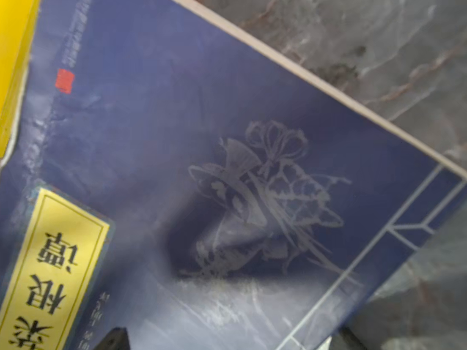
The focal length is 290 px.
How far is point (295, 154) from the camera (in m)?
0.07
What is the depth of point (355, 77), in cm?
8.0
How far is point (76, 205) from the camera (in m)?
0.10
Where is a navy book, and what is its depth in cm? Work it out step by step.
Location: (172, 246)
Edges: (3, 162), (393, 272)
Apparent size = √((393 - 3)² + (272 - 162)²) = 405 px
Actual size ≈ 12.2 cm
Depth = focal length · actual size / apparent size = 290 · 12.2 / 405 = 8.7 cm
